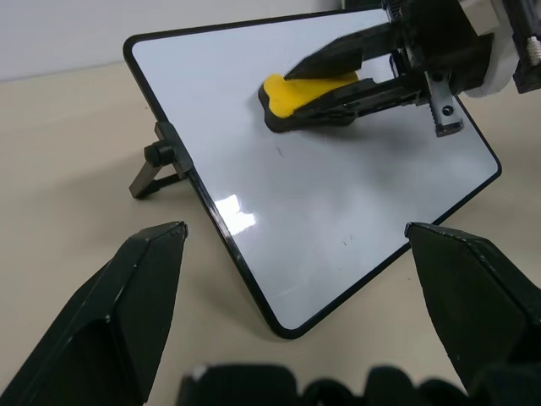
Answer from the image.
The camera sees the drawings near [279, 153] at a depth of 0.215 meters.
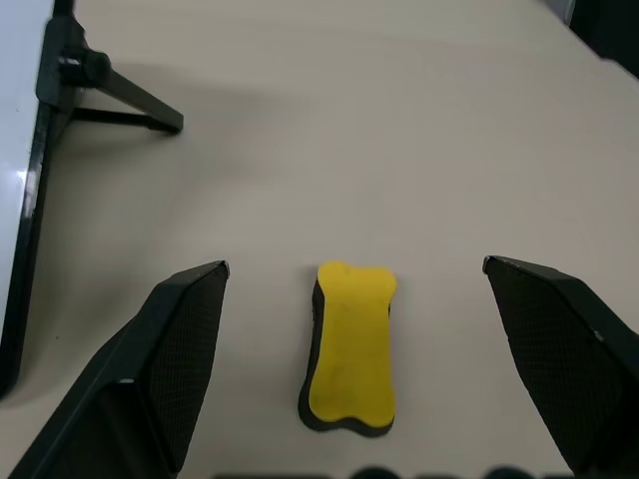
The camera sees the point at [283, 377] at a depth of 0.165 meters.
